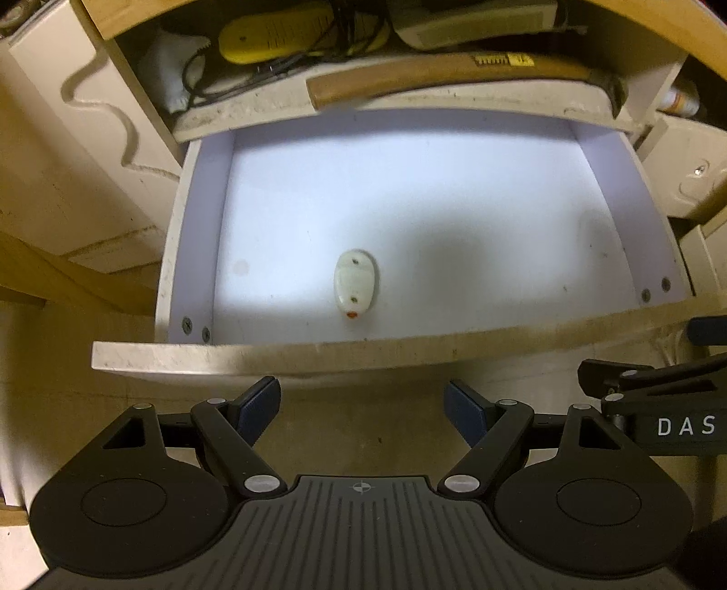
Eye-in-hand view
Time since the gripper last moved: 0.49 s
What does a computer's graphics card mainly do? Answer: It processes and produces the images shown on the screen.
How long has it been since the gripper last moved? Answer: It has been 0.49 s since the gripper last moved.
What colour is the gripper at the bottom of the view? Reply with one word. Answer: Black
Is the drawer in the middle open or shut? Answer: It's pulled open.
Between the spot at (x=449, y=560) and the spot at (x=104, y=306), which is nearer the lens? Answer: the spot at (x=449, y=560)
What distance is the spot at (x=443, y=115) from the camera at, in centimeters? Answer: 32.6 centimeters
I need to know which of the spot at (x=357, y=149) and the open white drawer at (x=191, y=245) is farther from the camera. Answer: the spot at (x=357, y=149)
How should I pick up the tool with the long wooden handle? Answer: Grip it firmly around the wooden handle and lift it clear of the cables beside it.
